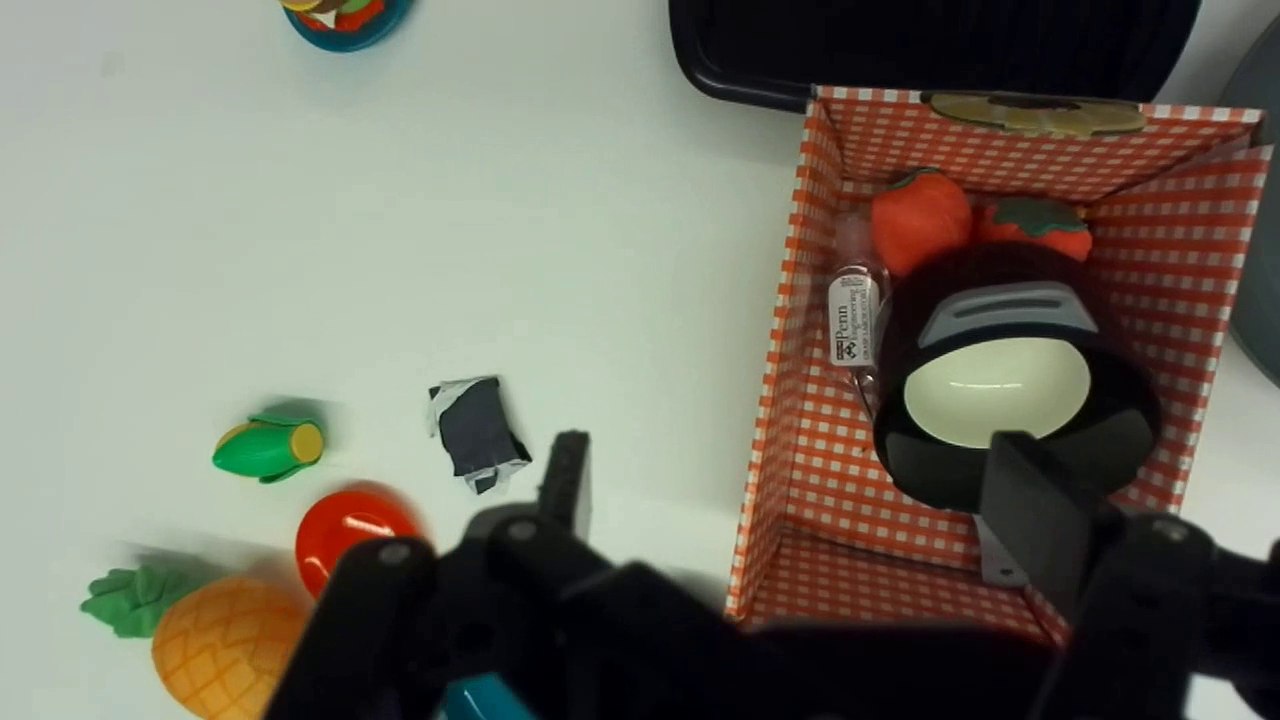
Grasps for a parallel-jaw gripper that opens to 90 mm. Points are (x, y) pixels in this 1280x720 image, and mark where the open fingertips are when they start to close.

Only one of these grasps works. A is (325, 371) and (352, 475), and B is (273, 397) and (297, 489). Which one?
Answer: B

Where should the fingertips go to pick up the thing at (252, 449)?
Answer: [[263, 396], [297, 489]]

